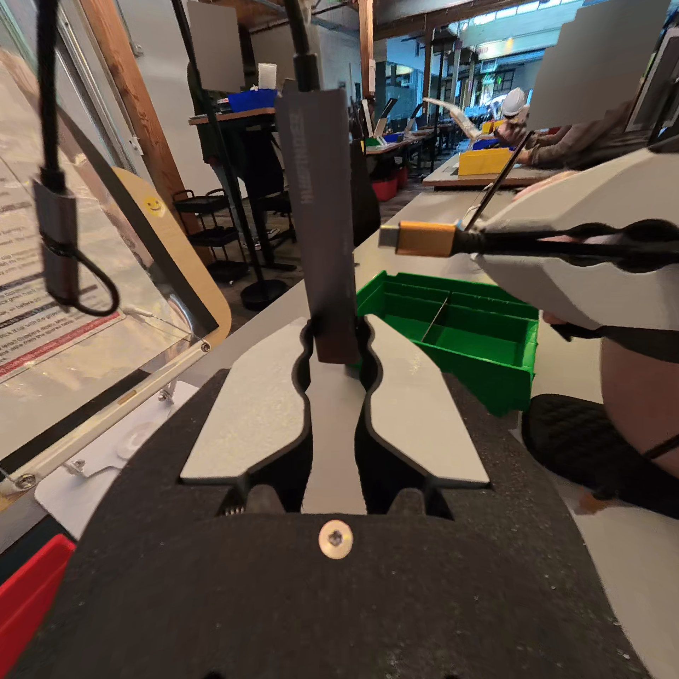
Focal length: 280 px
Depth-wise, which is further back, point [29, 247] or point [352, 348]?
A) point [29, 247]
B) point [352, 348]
A
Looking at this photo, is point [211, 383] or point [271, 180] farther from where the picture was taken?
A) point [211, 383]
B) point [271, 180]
B
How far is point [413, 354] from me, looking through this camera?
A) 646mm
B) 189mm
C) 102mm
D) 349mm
C
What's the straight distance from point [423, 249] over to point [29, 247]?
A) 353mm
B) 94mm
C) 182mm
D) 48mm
A
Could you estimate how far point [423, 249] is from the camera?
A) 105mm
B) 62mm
A
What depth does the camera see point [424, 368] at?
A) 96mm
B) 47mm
A
